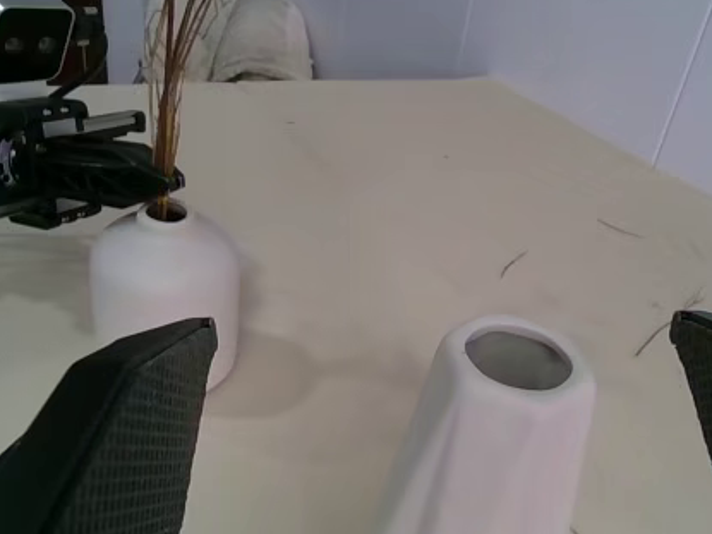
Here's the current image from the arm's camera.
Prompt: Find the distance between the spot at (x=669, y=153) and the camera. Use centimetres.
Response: 79.6 cm

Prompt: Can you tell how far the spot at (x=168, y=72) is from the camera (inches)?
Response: 12.2 in

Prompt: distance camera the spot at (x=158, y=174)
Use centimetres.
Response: 33.3 cm

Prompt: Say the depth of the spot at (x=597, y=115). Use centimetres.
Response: 87.7 cm

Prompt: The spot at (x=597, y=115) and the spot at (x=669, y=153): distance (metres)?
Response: 0.118 m

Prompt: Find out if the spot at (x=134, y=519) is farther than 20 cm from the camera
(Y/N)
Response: N

